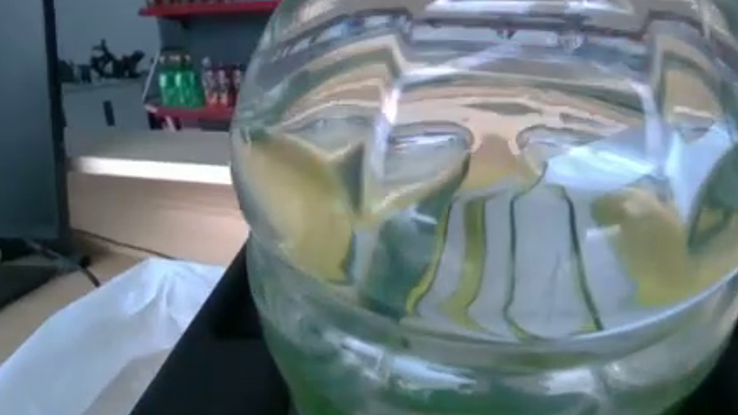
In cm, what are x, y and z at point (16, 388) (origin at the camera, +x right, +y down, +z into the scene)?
(-24.5, 12.6, 43.0)

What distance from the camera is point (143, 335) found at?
20.46 inches

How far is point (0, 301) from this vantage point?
0.725 m

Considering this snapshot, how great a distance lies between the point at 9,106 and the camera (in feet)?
2.089

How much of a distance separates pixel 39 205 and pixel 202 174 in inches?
8.04

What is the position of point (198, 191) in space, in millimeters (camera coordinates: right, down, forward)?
(-205, -19, 717)

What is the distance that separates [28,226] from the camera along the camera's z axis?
64.4 centimetres

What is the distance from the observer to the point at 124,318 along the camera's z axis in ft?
1.626

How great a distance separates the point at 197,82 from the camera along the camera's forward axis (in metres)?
2.227

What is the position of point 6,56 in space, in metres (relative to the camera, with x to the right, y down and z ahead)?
(-0.375, -0.158, 0.628)

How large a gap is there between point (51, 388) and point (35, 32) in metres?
0.364

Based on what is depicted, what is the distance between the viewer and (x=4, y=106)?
639mm

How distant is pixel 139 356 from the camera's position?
20.75 inches

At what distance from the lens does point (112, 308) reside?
484 millimetres
